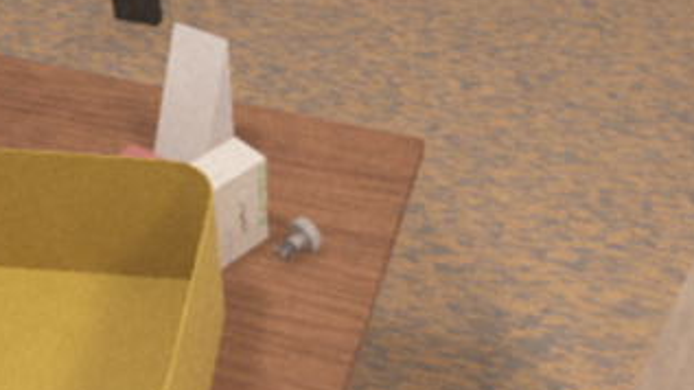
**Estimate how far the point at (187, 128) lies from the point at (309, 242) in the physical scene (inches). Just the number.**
7.7

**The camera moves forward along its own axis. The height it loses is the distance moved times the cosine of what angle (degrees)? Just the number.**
47

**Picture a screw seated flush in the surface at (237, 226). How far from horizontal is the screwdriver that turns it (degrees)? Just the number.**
0

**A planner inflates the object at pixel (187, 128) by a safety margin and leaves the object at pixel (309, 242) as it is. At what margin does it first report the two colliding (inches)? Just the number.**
5.0

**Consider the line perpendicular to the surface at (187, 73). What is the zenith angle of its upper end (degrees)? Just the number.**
66

